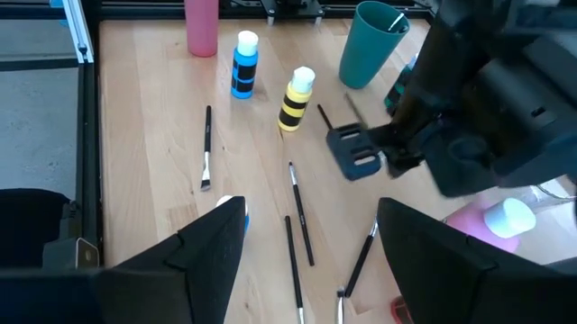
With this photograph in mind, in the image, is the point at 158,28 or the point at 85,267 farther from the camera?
the point at 158,28

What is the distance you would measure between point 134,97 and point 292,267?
32.0 cm

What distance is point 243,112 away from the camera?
1.447 feet

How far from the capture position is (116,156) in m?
0.364

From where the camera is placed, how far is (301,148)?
427 mm

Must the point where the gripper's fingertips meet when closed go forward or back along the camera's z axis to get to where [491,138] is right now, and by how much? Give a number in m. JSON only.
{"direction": "forward", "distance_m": 0.066}

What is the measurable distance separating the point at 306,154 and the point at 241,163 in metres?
0.096

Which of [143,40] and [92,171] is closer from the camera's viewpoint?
[92,171]

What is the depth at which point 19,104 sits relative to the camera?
1282 mm

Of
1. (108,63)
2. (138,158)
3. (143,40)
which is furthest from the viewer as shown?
(143,40)

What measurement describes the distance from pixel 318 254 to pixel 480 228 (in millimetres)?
171

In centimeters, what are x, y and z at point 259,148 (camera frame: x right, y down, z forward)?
(-3.9, -1.7, 41.3)

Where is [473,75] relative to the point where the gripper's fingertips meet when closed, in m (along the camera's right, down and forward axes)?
(0.119, -0.077, 0.093)

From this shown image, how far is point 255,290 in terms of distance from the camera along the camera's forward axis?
0.312 metres

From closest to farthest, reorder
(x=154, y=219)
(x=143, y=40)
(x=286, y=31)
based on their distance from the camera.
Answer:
1. (x=154, y=219)
2. (x=143, y=40)
3. (x=286, y=31)

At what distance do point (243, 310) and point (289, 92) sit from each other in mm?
263

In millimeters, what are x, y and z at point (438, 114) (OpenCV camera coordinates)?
(120, -36, 232)

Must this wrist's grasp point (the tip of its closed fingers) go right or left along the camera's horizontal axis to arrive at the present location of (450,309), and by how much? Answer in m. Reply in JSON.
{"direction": "right", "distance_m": 0.027}

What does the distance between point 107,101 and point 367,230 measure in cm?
39.4

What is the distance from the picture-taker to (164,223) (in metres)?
0.331

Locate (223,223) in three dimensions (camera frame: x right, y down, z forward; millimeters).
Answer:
(-18, 18, 81)

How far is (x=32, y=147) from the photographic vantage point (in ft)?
3.915

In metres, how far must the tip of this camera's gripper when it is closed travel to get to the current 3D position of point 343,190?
0.301

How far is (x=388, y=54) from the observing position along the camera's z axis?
1.511 ft

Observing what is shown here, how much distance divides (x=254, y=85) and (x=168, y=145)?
17.3 centimetres

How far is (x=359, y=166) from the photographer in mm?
263

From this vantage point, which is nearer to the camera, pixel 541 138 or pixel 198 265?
pixel 198 265
